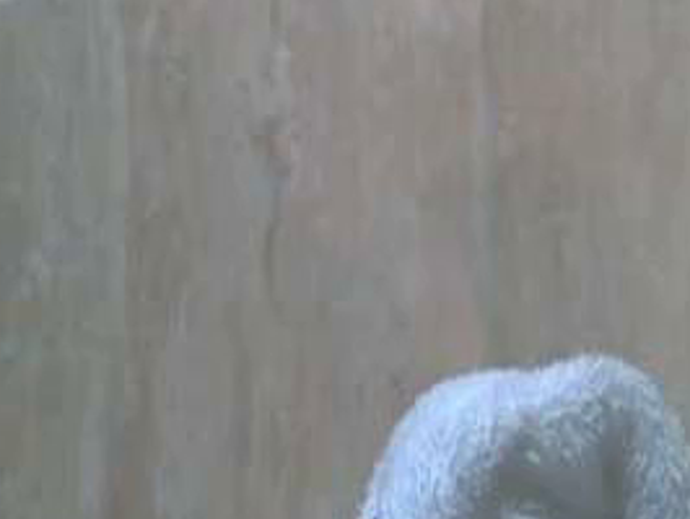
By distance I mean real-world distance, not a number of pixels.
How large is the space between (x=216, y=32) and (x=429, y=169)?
10.7 centimetres

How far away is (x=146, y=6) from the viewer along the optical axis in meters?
0.388

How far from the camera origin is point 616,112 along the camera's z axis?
1.081 ft

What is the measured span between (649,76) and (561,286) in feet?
0.231

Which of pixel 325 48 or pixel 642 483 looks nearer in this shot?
pixel 642 483

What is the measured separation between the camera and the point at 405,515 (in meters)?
0.167

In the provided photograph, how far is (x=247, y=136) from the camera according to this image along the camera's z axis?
36.9 centimetres

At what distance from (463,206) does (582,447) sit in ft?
0.589

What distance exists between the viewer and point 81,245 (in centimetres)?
38.2

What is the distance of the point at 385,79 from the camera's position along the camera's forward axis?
0.356 metres

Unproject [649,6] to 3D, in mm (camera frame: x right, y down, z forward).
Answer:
(120, -75, 330)

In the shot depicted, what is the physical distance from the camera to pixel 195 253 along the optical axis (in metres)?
0.370

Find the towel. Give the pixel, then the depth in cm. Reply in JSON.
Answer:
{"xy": [543, 455], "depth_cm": 16.7}

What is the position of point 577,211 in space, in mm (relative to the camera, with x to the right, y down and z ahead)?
(91, -14, 330)

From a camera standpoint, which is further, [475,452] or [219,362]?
[219,362]

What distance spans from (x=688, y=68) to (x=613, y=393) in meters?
0.187

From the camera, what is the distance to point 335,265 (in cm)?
35.3
